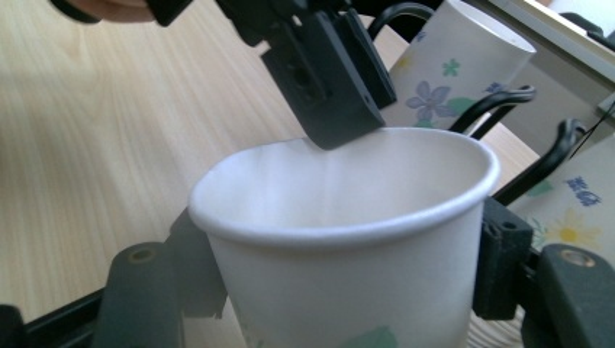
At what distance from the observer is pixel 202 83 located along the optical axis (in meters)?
0.28

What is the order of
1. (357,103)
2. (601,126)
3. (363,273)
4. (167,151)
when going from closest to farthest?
(363,273), (357,103), (167,151), (601,126)

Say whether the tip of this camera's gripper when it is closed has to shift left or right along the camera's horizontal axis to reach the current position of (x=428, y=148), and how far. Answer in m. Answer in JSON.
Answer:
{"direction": "right", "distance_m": 0.021}

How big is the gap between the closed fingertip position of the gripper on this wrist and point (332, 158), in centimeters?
2.3

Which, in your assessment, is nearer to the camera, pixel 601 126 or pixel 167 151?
pixel 167 151

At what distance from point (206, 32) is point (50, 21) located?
0.13 metres

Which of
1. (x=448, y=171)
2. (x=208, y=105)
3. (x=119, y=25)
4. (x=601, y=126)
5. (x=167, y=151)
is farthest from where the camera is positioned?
(x=601, y=126)

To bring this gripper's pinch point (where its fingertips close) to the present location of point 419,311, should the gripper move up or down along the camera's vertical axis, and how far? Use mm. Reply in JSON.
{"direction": "down", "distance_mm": 18}

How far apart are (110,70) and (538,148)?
1549mm

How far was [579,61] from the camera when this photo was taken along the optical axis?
1156mm

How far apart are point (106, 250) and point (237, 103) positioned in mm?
160

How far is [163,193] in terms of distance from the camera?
0.627 ft

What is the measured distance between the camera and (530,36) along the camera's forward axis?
1.25m

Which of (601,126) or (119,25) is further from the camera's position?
(601,126)

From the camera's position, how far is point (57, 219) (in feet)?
0.52

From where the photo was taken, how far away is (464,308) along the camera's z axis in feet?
0.21

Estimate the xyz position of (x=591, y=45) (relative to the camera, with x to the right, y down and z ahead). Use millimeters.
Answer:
(1017, -458, 1123)

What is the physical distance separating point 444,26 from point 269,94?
7.11 inches

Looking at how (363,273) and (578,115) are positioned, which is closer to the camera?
(363,273)

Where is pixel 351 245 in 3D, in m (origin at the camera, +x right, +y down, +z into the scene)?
(0.007, 0.011, 0.048)

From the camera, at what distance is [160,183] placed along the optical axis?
0.639 ft

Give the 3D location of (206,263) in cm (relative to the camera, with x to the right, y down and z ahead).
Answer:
(-2.4, 2.1, 7.5)

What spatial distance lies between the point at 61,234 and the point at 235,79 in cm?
19.6

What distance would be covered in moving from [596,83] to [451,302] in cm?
152.3

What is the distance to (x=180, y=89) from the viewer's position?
0.26 meters

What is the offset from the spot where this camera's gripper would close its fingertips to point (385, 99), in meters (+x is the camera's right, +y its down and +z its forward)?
(0.023, -0.037, 0.016)

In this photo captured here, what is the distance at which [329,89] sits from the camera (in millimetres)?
94
